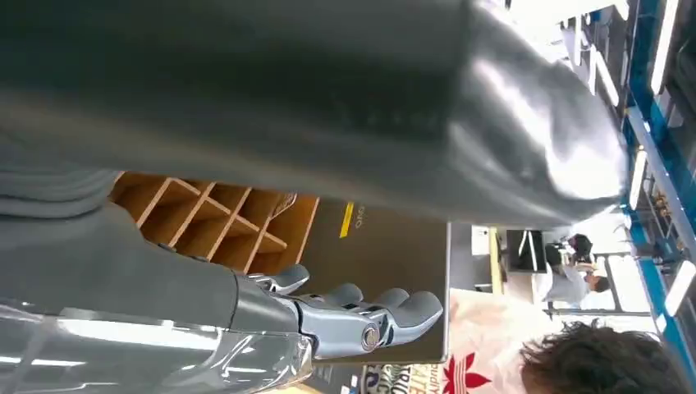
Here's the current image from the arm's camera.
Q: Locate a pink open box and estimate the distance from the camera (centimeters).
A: I can't spot any pink open box.
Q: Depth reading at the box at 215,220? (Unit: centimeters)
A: Roughly 28.5 centimetres from the viewpoint.
